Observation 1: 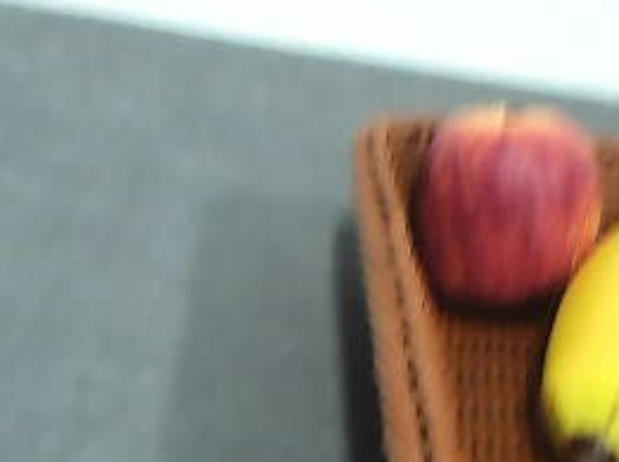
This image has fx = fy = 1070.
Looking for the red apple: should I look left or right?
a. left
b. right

b

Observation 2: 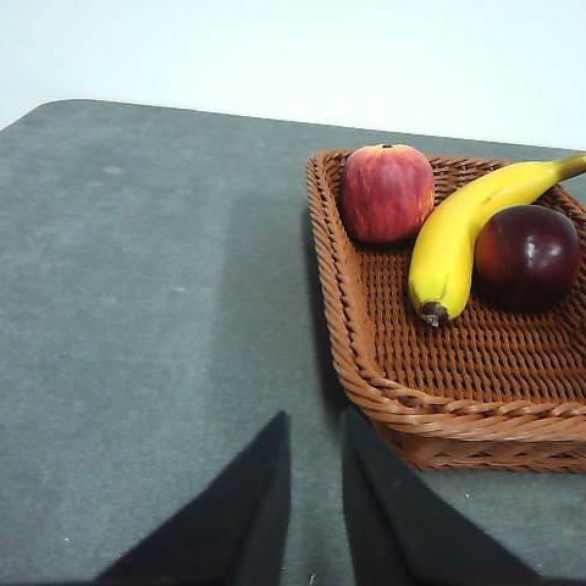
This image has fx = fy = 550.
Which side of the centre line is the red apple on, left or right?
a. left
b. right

b

